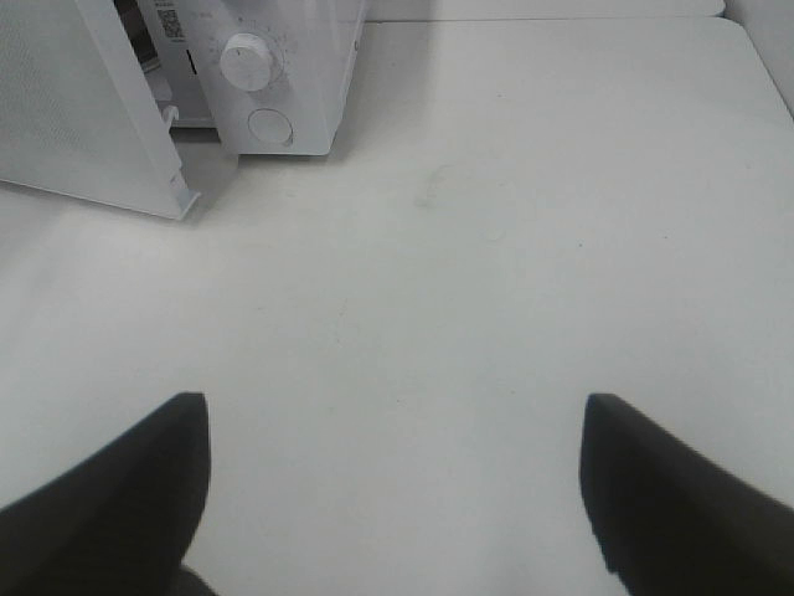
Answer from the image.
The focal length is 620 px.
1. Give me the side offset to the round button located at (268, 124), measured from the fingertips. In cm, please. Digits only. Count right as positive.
-9.7
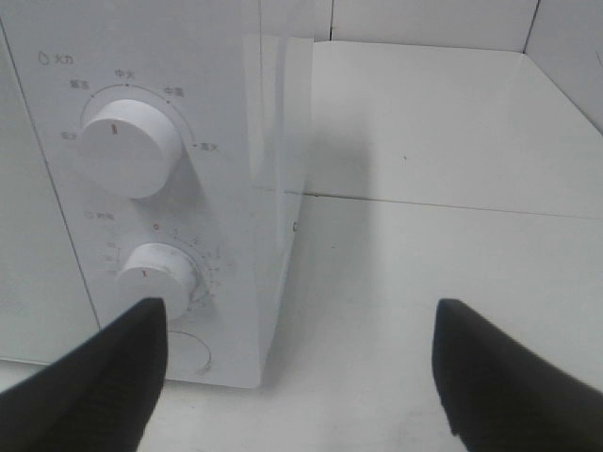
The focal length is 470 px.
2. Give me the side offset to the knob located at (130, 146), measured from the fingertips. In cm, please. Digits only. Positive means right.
-6.5
